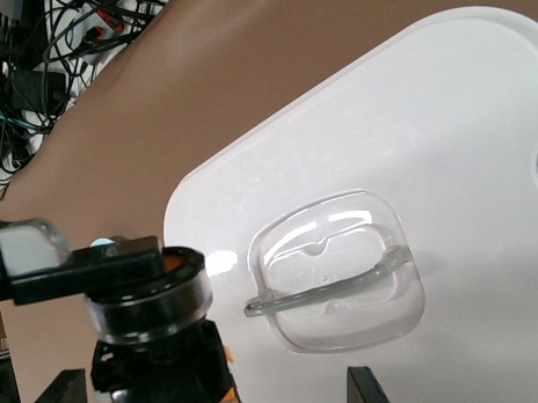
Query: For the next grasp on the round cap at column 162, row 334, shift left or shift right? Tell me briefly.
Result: Left for the round cap at column 162, row 334.
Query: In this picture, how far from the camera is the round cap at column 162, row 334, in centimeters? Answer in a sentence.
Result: It's 11.6 cm away.
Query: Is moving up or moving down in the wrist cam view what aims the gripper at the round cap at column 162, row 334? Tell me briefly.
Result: Should be up.
